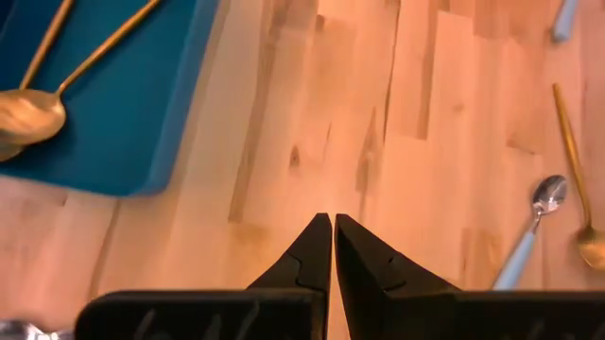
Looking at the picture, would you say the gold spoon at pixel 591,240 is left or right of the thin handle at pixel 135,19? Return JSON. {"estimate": "right"}
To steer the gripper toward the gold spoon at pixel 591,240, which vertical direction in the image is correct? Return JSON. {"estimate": "down"}
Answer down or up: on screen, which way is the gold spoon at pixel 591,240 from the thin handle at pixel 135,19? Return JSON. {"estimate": "down"}
